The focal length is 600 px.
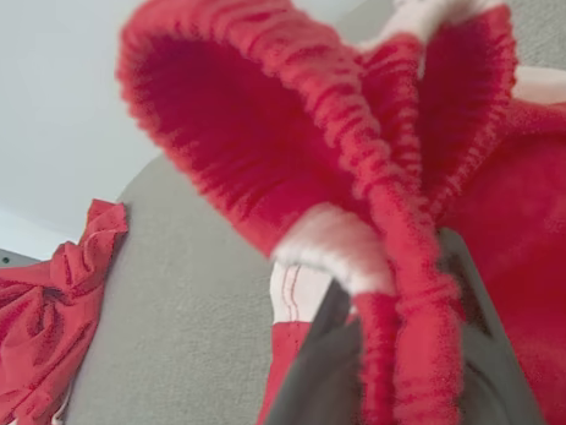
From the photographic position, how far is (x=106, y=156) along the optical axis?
0.834 meters

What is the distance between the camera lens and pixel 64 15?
647 mm

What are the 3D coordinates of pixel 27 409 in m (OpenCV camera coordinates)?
(-0.204, 0.162, 0.544)

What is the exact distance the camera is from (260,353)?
12.55 inches

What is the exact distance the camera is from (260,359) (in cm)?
31.6

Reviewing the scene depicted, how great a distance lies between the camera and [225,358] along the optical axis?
0.345 m

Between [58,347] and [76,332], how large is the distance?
0.065 feet

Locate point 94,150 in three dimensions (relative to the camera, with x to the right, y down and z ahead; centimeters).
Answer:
(-22.8, -7.7, 83.1)

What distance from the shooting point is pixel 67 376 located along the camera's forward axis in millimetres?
543

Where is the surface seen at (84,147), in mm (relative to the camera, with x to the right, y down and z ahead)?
(-239, -80, 831)

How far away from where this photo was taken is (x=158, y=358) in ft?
1.366

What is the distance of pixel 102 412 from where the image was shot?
1.517 ft

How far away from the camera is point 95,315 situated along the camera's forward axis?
560 mm
